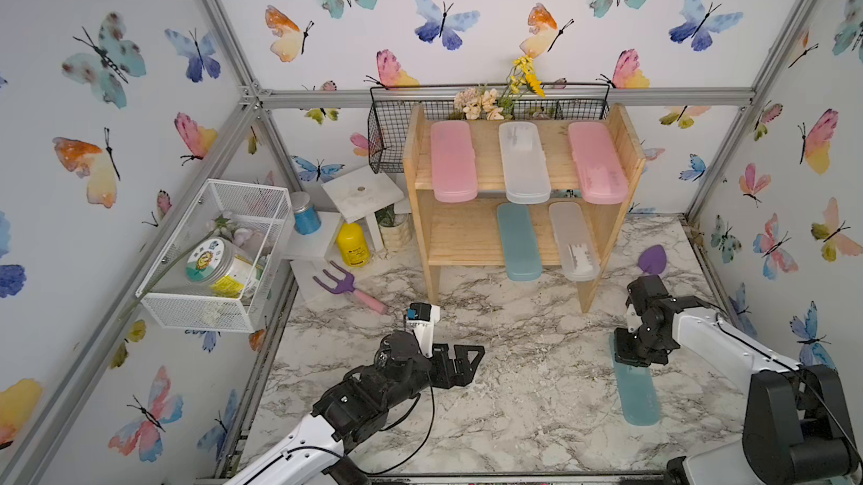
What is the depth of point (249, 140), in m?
0.982
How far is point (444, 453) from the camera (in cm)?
81.5
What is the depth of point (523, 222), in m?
0.925
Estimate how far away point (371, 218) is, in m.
1.054
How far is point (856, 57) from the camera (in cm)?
71.0
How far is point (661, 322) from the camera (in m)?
0.659
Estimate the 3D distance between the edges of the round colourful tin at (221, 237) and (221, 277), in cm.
6.8
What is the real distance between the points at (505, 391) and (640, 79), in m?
0.794
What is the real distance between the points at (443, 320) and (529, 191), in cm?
47.6
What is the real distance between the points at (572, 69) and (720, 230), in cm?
63.0
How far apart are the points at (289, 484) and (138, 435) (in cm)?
37.8
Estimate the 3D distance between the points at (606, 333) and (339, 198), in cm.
72.7
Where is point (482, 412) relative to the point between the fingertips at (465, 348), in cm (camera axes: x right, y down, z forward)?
3.2, 16.0, 9.9
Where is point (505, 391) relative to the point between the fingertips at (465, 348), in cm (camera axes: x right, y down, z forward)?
8.4, 12.4, 12.7
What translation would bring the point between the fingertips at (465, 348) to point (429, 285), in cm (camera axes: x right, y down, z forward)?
-8.9, -11.0, 16.0
